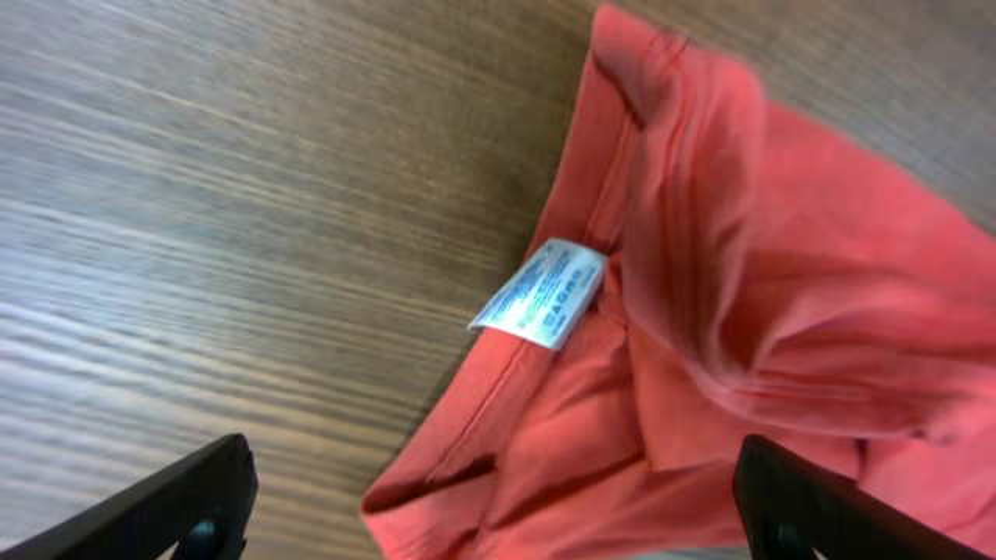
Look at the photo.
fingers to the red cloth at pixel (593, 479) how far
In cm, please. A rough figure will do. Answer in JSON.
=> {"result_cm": 9}
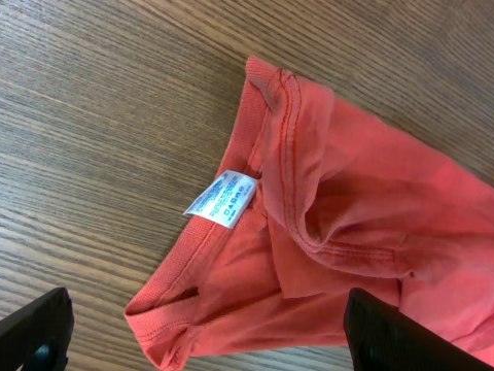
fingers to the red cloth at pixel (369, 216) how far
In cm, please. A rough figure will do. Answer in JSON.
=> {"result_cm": 14}
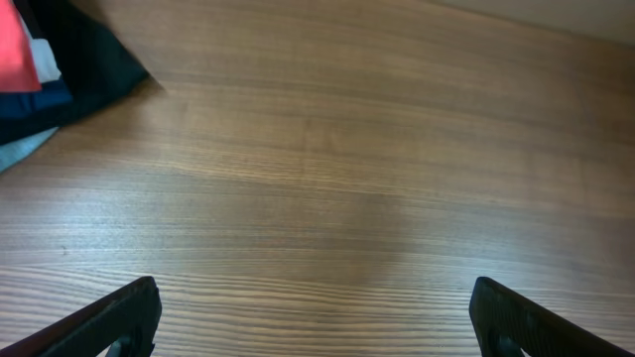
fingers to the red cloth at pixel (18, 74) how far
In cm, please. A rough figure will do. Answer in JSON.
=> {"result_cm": 35}
